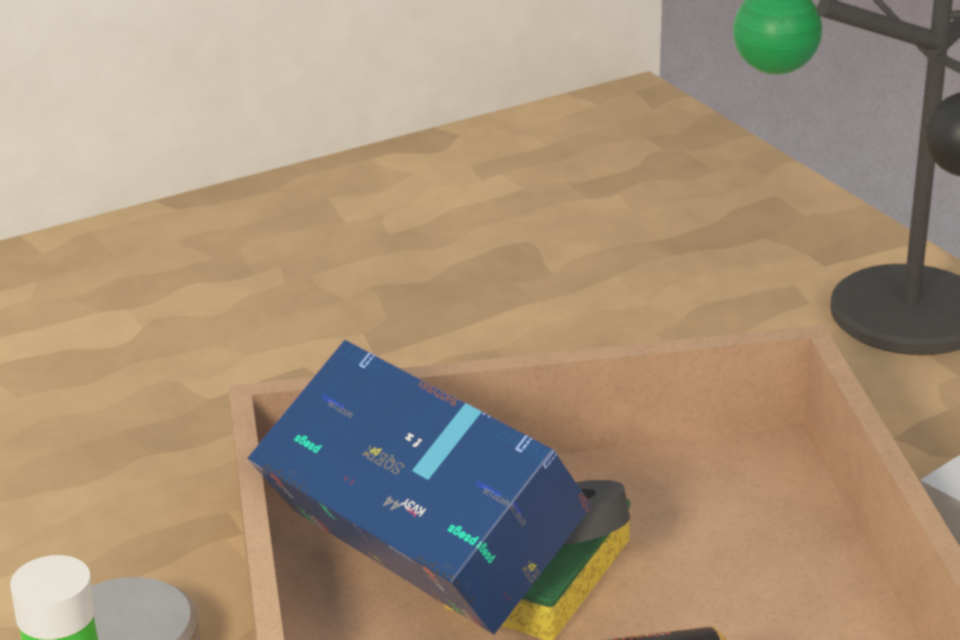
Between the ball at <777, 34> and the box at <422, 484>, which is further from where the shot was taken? ball
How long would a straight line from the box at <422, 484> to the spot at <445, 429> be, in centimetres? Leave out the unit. 4
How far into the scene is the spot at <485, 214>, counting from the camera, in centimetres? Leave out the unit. 168
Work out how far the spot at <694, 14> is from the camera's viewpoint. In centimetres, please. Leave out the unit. 381
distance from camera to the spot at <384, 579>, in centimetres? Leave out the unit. 126
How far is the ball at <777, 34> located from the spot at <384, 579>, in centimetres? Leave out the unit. 52
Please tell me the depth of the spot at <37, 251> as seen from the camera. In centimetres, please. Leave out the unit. 164
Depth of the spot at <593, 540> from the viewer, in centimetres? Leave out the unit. 124
